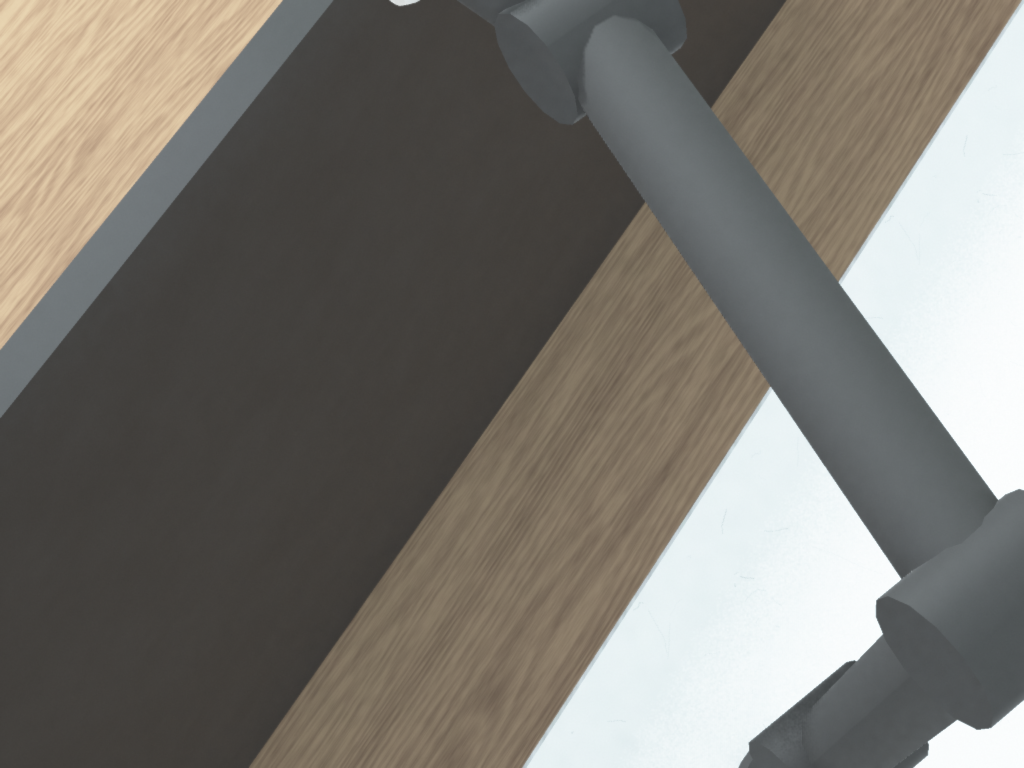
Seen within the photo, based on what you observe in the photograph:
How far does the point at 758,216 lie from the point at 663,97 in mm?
70

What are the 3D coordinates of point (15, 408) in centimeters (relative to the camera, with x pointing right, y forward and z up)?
(-21.7, 93.3, -1.1)

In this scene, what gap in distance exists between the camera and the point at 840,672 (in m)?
0.922

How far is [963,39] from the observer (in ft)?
6.480

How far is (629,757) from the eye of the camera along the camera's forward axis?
105.8 centimetres

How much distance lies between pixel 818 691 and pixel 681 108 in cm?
27.3

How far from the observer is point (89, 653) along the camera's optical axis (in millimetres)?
1203

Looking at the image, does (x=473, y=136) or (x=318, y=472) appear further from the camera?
(x=318, y=472)

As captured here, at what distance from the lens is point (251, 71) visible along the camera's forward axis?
99.2cm

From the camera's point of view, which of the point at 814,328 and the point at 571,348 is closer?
the point at 814,328

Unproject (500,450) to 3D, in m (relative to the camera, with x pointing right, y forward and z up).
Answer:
(-0.010, 1.816, -0.057)

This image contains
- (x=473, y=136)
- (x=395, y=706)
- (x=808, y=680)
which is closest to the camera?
(x=808, y=680)

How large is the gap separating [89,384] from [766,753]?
1.159 ft

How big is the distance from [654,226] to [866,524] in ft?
3.969

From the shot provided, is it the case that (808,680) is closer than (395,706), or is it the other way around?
(808,680)

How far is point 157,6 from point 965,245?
103.4 centimetres

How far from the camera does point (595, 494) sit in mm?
1802

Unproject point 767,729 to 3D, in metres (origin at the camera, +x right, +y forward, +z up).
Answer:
(0.110, 0.918, -0.149)

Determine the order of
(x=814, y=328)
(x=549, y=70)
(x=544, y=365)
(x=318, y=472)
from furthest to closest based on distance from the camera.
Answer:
(x=544, y=365), (x=318, y=472), (x=549, y=70), (x=814, y=328)

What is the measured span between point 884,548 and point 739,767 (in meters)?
0.356

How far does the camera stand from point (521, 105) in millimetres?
1387

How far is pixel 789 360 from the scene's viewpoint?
0.729 metres

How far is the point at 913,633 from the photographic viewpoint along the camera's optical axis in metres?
0.667
